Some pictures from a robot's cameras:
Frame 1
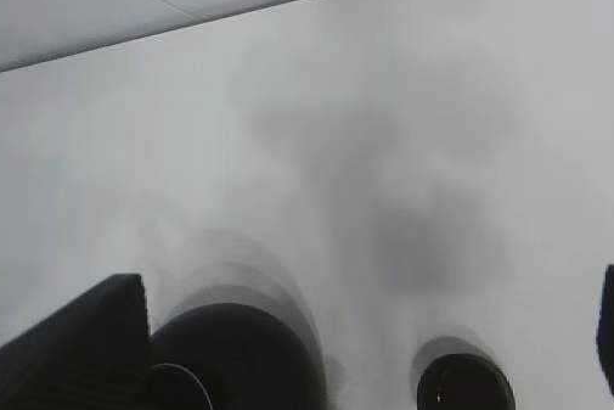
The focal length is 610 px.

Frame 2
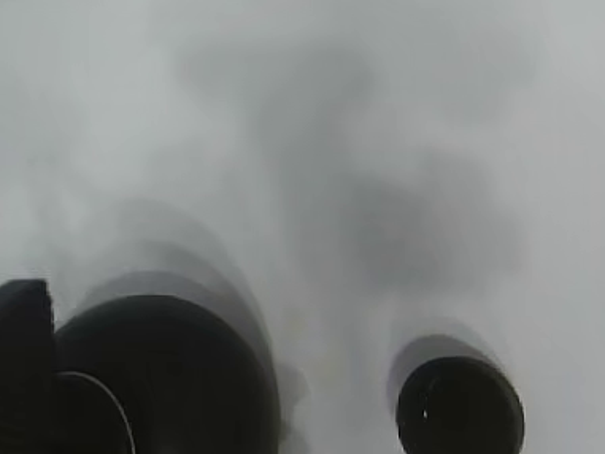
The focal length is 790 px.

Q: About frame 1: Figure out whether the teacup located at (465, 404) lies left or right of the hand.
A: Right, that's it.
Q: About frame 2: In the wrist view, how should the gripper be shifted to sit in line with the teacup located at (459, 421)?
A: Move the gripper 2.2 inches right and 6.5 inches down.
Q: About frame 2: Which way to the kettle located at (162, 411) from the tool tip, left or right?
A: Should be left.
